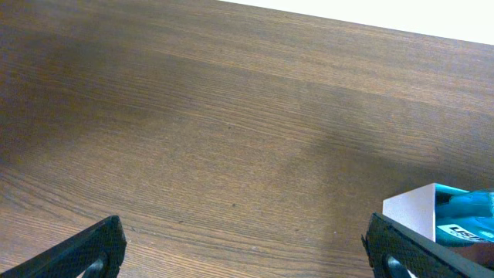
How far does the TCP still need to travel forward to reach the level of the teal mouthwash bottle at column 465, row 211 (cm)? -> Around 8.9 centimetres.
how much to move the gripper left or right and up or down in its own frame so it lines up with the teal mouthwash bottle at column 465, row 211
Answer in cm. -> Right by 18.2 centimetres / down by 7.3 centimetres.
